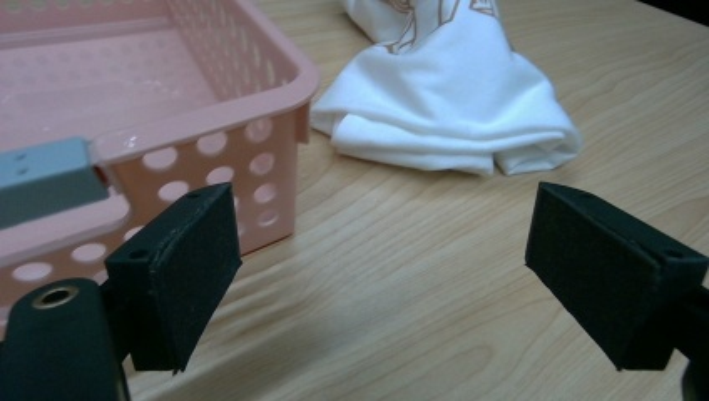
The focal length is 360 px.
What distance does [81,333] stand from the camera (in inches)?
2.10

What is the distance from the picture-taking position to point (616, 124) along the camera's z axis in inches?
10.58

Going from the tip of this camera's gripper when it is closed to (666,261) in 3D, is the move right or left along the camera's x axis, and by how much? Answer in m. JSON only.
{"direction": "right", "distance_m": 0.044}

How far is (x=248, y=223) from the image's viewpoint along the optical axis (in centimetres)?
14.7

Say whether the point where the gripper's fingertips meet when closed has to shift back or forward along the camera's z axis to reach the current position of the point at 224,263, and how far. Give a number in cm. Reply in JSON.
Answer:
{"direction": "back", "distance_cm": 2.2}

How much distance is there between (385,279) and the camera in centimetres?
16.2

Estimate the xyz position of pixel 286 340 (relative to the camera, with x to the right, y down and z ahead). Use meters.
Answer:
(-0.026, 0.054, 0.141)

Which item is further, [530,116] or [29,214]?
[530,116]

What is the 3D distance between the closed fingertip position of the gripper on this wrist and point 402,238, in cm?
6.8

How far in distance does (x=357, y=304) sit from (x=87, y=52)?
27.8cm

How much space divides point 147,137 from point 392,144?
0.131 meters

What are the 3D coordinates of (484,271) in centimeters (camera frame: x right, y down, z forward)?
(6.1, 3.3, 17.0)

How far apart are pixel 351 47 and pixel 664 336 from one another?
0.299 meters

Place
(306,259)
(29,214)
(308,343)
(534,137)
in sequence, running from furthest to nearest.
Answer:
(534,137) → (306,259) → (308,343) → (29,214)

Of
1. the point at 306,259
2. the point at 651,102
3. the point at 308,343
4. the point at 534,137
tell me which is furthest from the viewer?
the point at 651,102

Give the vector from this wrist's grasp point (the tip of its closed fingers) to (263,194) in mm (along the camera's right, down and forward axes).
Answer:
(-45, -10, 26)

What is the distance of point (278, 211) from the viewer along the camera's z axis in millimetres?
153

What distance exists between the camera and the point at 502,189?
20.9 cm

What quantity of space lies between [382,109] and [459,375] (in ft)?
0.450

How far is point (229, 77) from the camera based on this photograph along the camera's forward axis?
0.196 metres

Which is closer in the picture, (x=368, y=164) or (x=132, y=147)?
(x=132, y=147)

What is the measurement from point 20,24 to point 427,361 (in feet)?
1.197

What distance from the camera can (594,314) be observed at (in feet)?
0.255

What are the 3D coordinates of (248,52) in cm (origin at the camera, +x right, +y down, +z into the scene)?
(-4.6, -6.4, 15.7)

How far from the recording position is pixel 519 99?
207 millimetres

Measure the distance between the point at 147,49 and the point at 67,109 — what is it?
0.086 m

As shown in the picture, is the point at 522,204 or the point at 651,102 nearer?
the point at 522,204
